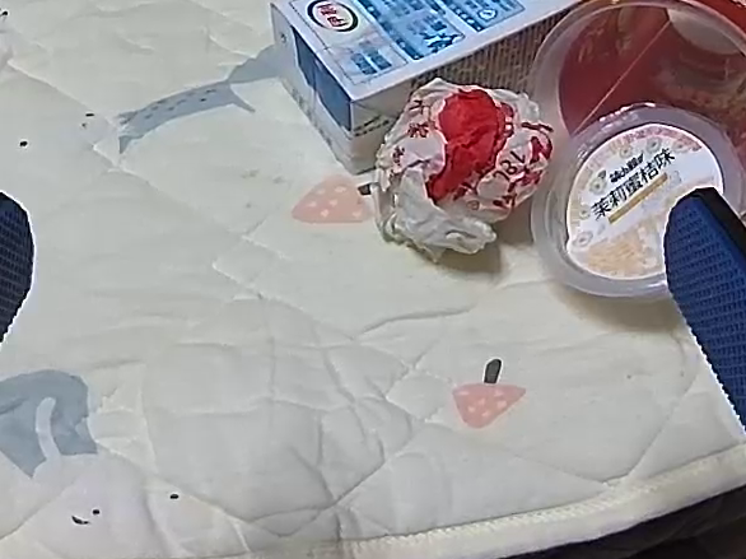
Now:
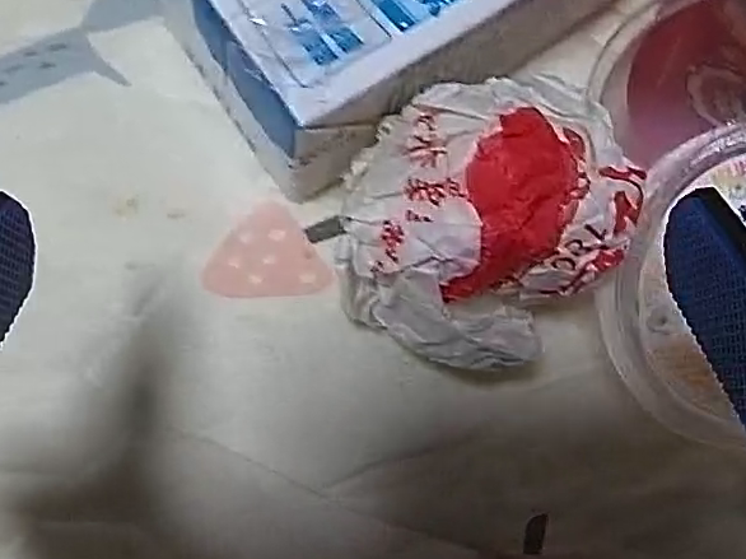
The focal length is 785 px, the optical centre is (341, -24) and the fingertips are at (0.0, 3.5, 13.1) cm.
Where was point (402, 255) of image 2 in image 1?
[403, 162]
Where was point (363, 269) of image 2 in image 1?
[385, 184]
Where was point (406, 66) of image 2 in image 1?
[416, 76]
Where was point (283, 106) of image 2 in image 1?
[343, 91]
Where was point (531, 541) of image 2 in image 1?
[489, 375]
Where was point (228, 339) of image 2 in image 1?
[304, 246]
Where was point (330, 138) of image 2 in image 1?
[371, 119]
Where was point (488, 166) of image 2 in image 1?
[450, 112]
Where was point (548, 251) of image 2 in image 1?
[488, 165]
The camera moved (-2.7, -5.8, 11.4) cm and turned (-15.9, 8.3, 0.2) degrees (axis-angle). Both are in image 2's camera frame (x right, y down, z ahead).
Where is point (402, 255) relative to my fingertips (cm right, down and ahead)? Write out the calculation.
Match in image 1: (403, 162)
Lens distortion: small
With the camera's turn undone = (403, 162) rotated by (15.9, -8.3, -0.2) degrees = (288, -60)
Parallax in y = -60 - 255 = -315 px
Pixels from centre = -60 - (-24) = -36 px
Depth = (focal length * move down - pixels from centre * move ahead) / parallax = (785 * (-5.8) - (-36) * 11.4) / (-315) = (-4553 - (-410.4)) / (-315) = -4142.6 / (-315) = 13.2 cm
Right of the camera ≈ 1.1 cm
Down from the camera ≈ 4.9 cm
Offset = (right, down, depth) - fingertips = (1.1, 4.9, 13.2) - (0.0, 3.5, 13.1) = (1.1, 1.4, 0.1) cm
Would the fingertips close on that exact spot? maybe
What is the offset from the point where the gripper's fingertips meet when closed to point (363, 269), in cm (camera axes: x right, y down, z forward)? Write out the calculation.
Match in image 1: (385, 184)
Lens distortion: small
With the camera's turn undone = (385, 184) rotated by (15.9, -8.3, -0.2) degrees = (271, -39)
Parallax in y = -39 - 269 = -308 px
Pixels from centre = -39 - (-24) = -15 px
Depth = (focal length * move down - pixels from centre * move ahead) / parallax = (785 * (-5.8) - (-15) * 11.4) / (-308) = (-4553 - (-171)) / (-308) = -4382 / (-308) = 14.2 cm
Right of the camera ≈ 0.4 cm
Down from the camera ≈ 5.6 cm
Offset = (right, down, depth) - fingertips = (0.4, 5.6, 14.2) - (0.0, 3.5, 13.1) = (0.4, 2.1, 1.1) cm
Would the fingertips close on that exact spot? no
